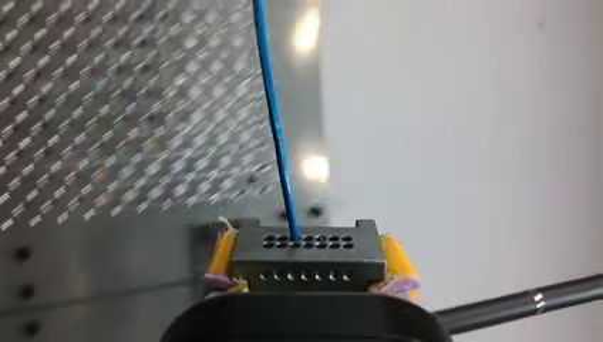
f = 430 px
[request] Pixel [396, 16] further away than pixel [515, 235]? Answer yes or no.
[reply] No.
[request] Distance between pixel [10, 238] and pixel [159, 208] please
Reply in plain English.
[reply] A straight line from pixel [10, 238] to pixel [159, 208] would be 11.3 cm long.
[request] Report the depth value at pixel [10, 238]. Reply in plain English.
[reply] Seen from the camera, pixel [10, 238] lies at a depth of 33.5 cm.
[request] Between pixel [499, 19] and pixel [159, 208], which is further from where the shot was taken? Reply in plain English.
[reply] For pixel [159, 208] versus pixel [499, 19], the deeper object is pixel [499, 19].
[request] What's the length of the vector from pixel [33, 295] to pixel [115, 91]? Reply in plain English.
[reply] The real-world distance between pixel [33, 295] and pixel [115, 91] is approximately 17.5 cm.
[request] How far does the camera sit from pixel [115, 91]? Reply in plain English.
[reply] From where the picture was taken, pixel [115, 91] is about 34.8 cm away.
